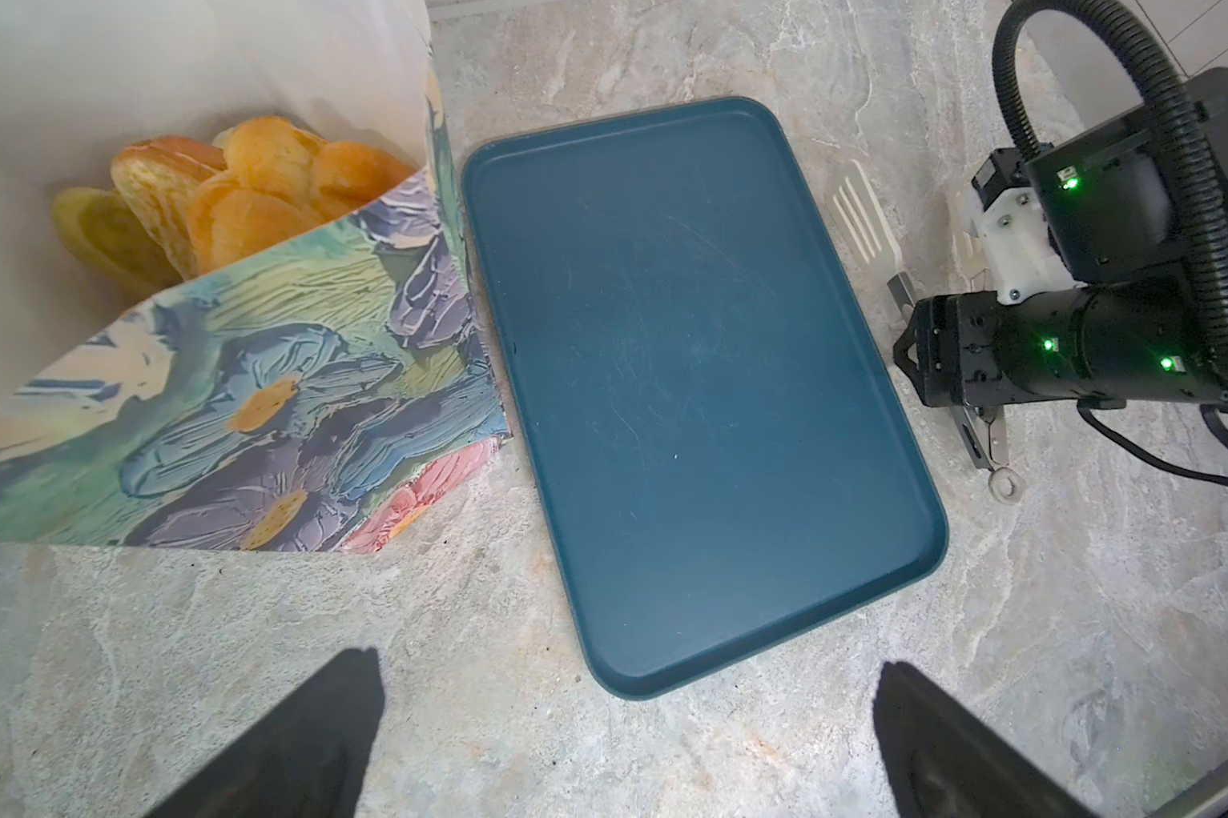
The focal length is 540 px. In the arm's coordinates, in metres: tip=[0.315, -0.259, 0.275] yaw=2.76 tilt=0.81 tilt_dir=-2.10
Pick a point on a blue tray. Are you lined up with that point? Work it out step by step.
Blue tray: pixel (744, 506)
Going straight down, the gripper lands at: (561, 599)
Gap right in the image: about 0.122 m
Gap up in the image: about 0.055 m
Image right, in the arm's axes = (cos(yaw), sin(yaw)) = (cos(2.76), sin(2.76)) = (-0.928, 0.372)
Image up, in the arm's axes = (-sin(yaw), cos(yaw)) = (-0.372, -0.928)
Move = gap right * image right + gap up * image up = 0.122 * (-0.928, 0.372) + 0.055 * (-0.372, -0.928) = (-0.134, -0.006) m
New position = tip + move = (0.315, -0.259) + (-0.134, -0.006) = (0.181, -0.265) m
Distance to move = sqrt((-0.134)^2 + (-0.006)^2) = 0.134 m
Lined up (within 0.02 m)? 0.134 >= 0.02, so no
